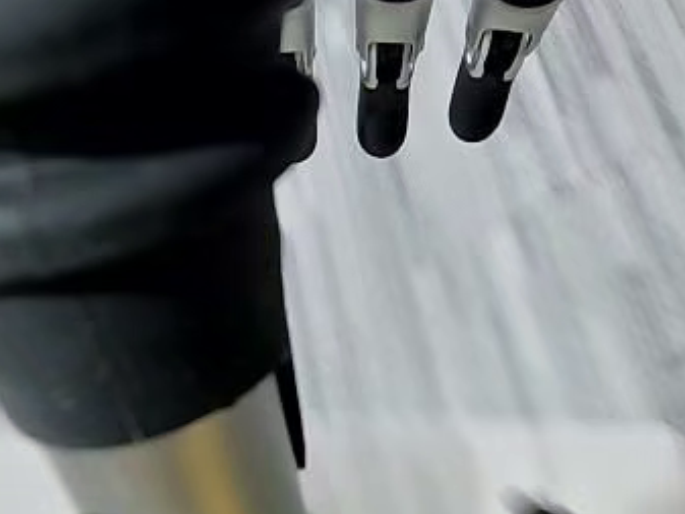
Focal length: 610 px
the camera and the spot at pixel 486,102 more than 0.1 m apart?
Yes

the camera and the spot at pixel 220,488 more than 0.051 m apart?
Yes

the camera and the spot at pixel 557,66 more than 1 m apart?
No

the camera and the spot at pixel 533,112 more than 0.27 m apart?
Yes

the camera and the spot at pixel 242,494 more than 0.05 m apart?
Yes

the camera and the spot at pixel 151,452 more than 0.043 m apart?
Yes

